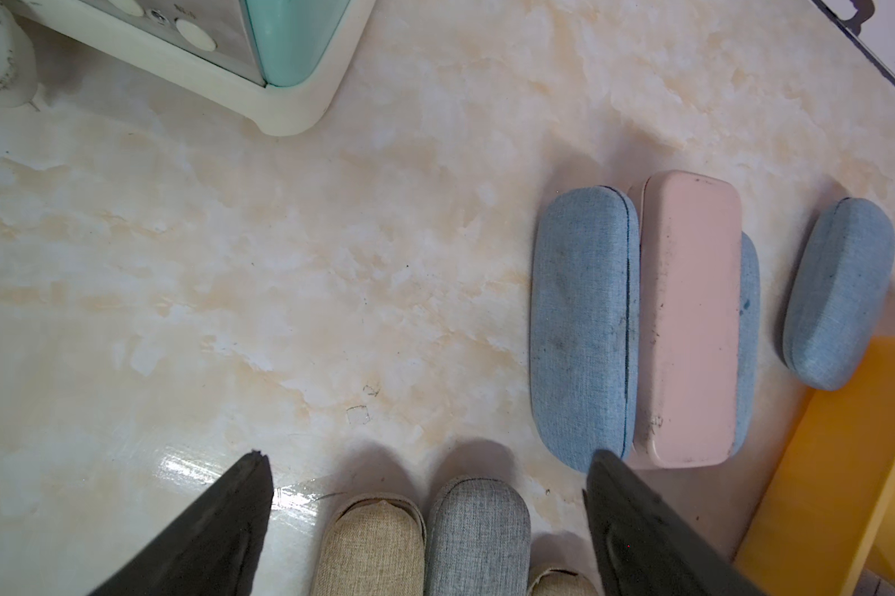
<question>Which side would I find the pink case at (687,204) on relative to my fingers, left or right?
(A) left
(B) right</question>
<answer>B</answer>
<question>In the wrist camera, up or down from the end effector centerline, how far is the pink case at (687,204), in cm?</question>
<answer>1.9 centimetres up</answer>
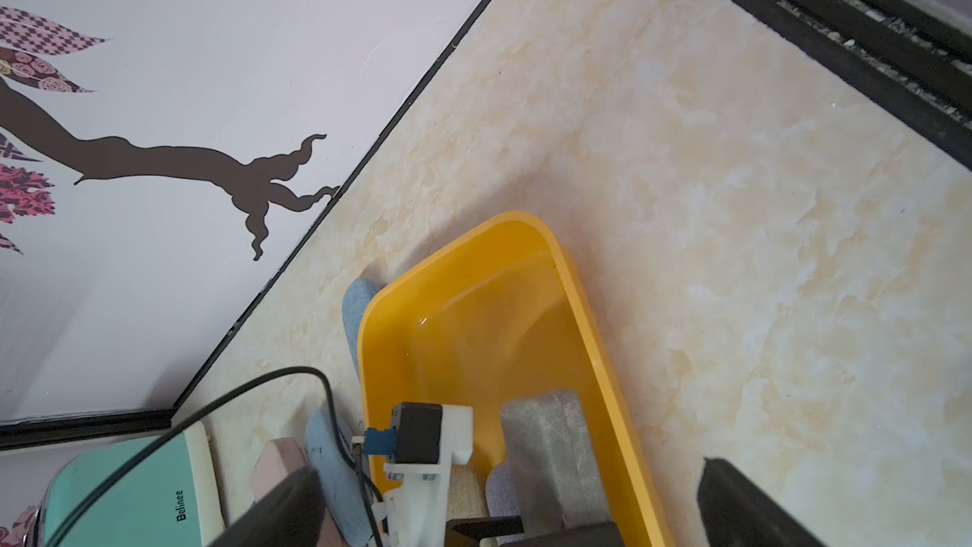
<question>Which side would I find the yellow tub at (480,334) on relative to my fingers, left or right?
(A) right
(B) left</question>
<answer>B</answer>
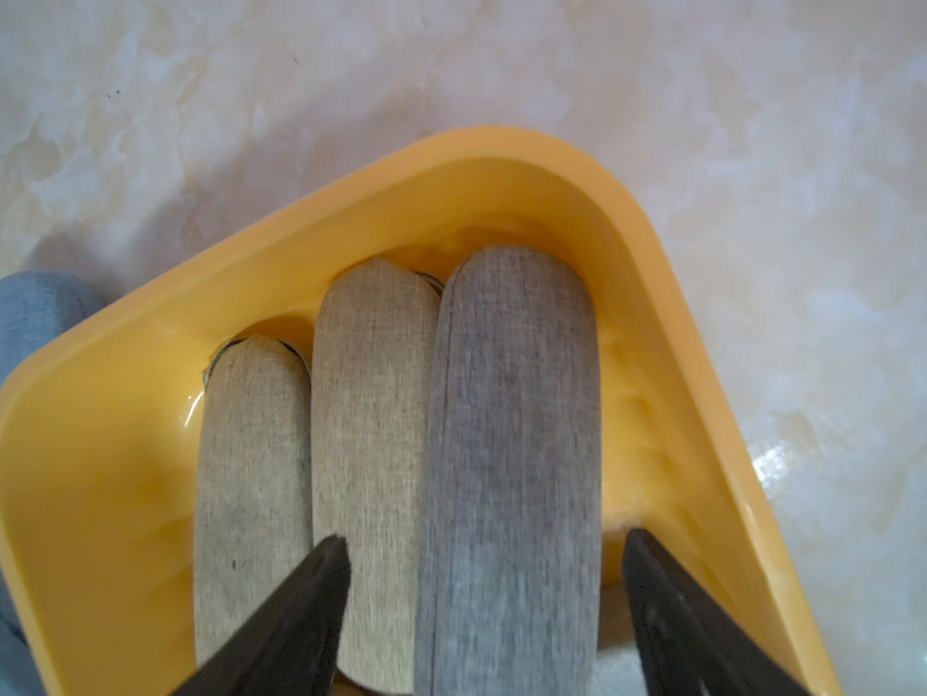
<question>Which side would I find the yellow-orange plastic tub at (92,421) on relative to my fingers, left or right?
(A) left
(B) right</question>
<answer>A</answer>
